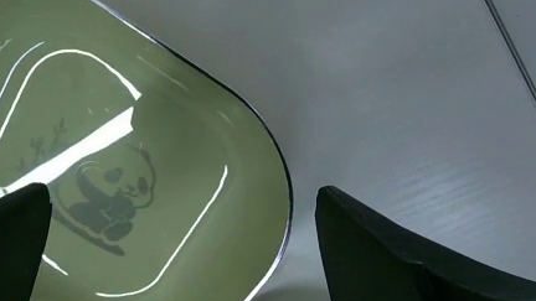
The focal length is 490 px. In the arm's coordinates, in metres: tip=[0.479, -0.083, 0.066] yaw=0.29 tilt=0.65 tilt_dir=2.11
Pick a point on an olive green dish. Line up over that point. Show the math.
Olive green dish: at (27, 84)
Where the gripper would land: (205, 156)
Offset right in the image ≈ -0.072 m
Offset up in the image ≈ 0.027 m
Image right, in the arm's axes = (cos(yaw), sin(yaw)) = (cos(0.29), sin(0.29)) = (0.958, 0.286)
Image up, in the arm's axes = (-sin(yaw), cos(yaw)) = (-0.286, 0.958)
Move = offset right * image right + offset up * image up = -0.072 * (0.958, 0.286) + 0.027 * (-0.286, 0.958) = (-0.077, 0.005) m
New position = tip + move = (0.479, -0.083) + (-0.077, 0.005) = (0.402, -0.078) m
Distance to move = sqrt((-0.077)^2 + 0.005^2) = 0.077 m
Lined up before the move (within 0.02 m)? 0.077 >= 0.02, so no
